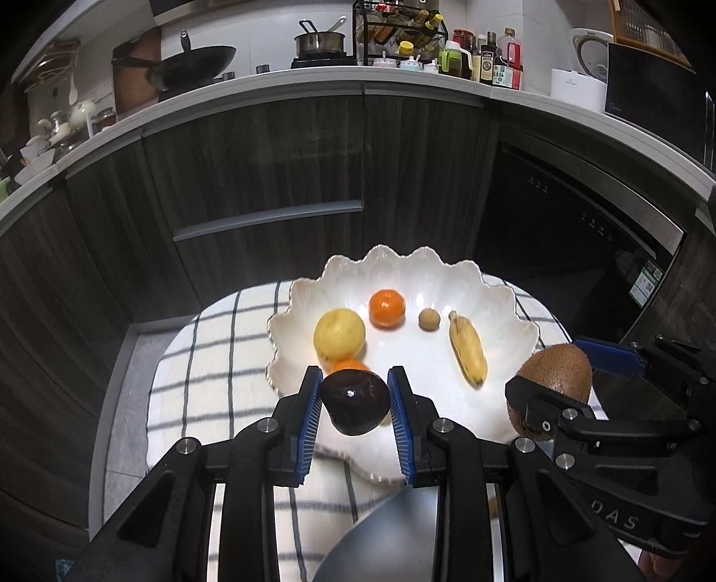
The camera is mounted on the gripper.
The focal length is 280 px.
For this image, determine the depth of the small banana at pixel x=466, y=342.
29 centimeters
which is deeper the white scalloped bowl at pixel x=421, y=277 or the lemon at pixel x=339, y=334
the white scalloped bowl
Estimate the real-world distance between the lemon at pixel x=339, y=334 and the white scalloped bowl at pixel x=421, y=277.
15 centimeters
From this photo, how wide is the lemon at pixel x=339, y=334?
5 centimeters
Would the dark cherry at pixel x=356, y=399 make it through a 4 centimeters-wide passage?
yes
